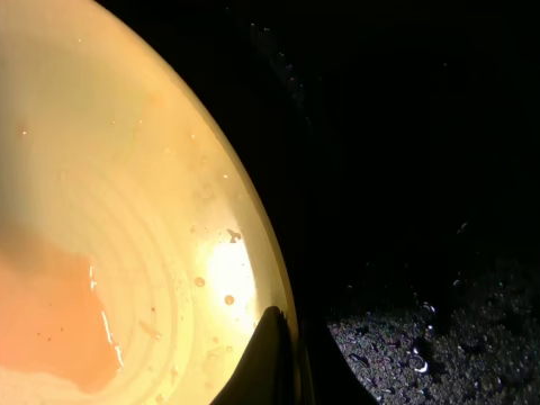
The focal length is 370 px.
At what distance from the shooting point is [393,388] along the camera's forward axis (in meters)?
0.096

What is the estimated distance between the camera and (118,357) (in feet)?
0.366

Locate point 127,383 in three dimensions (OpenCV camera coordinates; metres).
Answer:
(-0.044, 0.055, 0.113)

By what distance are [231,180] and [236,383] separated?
0.045 metres

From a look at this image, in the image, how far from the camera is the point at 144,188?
0.316ft

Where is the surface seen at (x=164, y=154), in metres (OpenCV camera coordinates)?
(-0.026, -0.012, 0.093)

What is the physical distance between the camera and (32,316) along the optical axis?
4.58 inches

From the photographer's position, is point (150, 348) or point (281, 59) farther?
point (150, 348)

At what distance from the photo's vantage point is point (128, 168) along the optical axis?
9.6 cm

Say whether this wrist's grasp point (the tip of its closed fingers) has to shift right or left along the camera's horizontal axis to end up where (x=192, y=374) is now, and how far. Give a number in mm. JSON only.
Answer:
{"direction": "left", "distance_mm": 25}

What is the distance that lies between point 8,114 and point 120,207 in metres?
0.040

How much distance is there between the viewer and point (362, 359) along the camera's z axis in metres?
0.095

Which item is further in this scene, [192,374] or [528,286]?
[192,374]

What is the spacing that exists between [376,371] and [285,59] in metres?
0.082

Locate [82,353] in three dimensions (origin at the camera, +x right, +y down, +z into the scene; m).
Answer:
(-0.058, 0.047, 0.115)

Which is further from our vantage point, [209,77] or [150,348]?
[150,348]

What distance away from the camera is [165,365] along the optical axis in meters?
0.108

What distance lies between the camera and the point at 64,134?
0.098 m

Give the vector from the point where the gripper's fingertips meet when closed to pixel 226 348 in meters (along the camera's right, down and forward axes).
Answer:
(-0.015, 0.005, 0.005)

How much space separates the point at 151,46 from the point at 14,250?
2.96 inches

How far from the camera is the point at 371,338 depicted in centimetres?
9.3

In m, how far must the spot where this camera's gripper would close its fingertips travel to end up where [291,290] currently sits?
0.014

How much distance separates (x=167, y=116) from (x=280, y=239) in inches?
1.62
